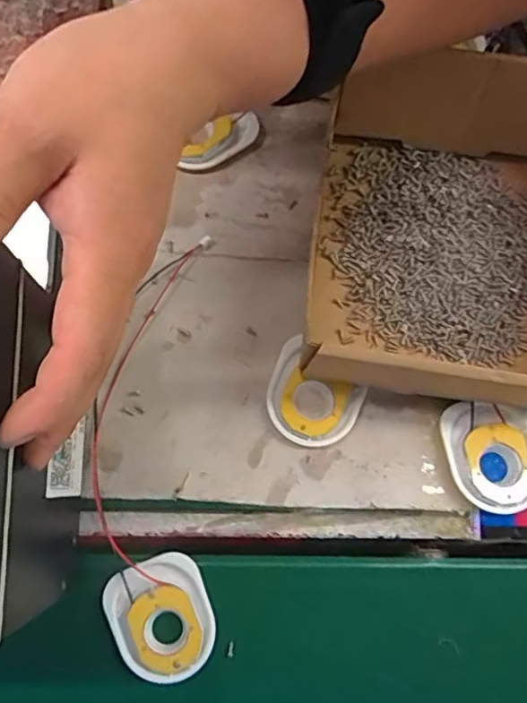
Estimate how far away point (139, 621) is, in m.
0.29
